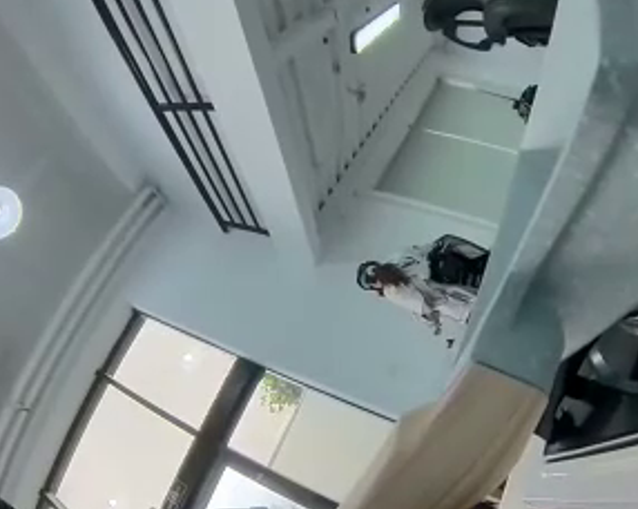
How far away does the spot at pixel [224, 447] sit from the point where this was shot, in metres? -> Roughly 2.777 m from the viewpoint.
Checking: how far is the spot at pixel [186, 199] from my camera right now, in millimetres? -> The camera is 4075 mm from the spot at pixel [186, 199].
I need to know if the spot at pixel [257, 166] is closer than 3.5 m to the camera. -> Yep
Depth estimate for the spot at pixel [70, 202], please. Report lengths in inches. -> 139.3 in or so.
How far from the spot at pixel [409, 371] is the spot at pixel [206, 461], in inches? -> It comes to 82.8 in.
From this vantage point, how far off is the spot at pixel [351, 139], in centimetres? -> 410.4 cm or so.
